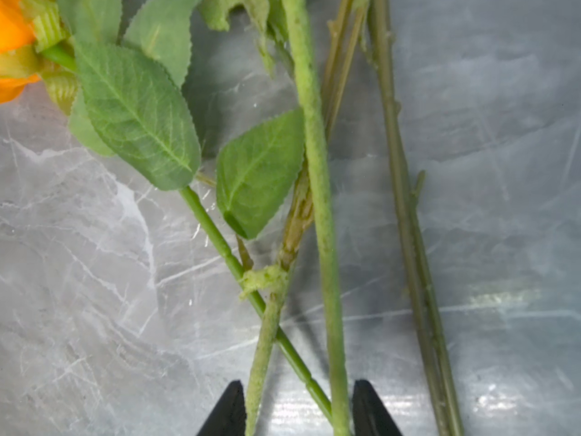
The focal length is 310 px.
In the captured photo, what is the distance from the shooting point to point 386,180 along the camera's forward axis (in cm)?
11.5

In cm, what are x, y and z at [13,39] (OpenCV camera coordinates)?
(-11.8, -7.2, 13.6)

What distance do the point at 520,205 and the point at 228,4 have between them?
0.120m

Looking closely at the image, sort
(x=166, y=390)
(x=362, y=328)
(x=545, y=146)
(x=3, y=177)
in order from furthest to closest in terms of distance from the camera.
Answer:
(x=3, y=177) > (x=166, y=390) > (x=362, y=328) > (x=545, y=146)

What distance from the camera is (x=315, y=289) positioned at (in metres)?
0.126

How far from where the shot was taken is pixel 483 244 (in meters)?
0.105

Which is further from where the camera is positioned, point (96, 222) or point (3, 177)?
point (3, 177)

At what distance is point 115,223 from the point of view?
16.1 centimetres

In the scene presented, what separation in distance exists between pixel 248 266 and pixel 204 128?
6.2cm

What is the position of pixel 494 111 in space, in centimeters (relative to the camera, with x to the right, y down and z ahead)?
(6.9, -3.4, 10.2)

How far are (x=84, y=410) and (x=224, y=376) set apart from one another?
0.097 meters

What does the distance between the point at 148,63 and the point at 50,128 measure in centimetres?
9.8

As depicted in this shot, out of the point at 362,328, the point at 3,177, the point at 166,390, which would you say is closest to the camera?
the point at 362,328

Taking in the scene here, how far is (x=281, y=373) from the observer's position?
134 mm

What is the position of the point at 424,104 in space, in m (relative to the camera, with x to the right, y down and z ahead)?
(0.048, -0.038, 0.109)

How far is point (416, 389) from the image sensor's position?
0.115 m

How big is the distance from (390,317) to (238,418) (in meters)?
0.064

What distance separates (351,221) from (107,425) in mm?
171

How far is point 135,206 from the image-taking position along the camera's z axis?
156 mm

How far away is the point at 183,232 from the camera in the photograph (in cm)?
14.7

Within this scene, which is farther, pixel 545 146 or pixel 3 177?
pixel 3 177

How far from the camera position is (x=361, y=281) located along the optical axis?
0.394 ft

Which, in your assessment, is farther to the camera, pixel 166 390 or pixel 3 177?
pixel 3 177
